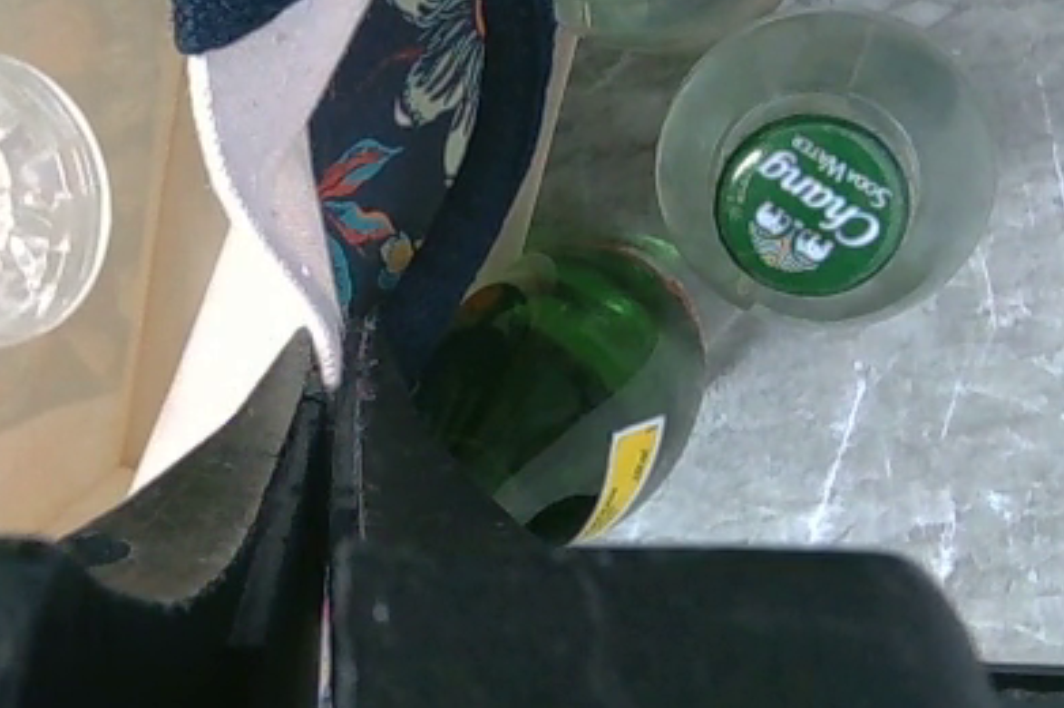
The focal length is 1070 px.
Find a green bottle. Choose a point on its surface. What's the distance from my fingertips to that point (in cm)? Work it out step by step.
Where the fingertips would meet: pixel (339, 355), depth ≈ 14.9 cm
Green bottle: pixel (564, 385), depth ≈ 23.7 cm
Ahead = object depth − fingertip depth = 23.7 − 14.9 = 8.8 cm
Right of the fingertips ≈ 4.7 cm
Down from the fingertips ≈ 1.8 cm
Total distance = √(ahead² + right² + down²) = √(8.8² + 4.7² + 1.8²) = 10.1 cm
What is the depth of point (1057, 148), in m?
0.29
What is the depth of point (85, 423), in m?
0.39
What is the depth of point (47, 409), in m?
0.37
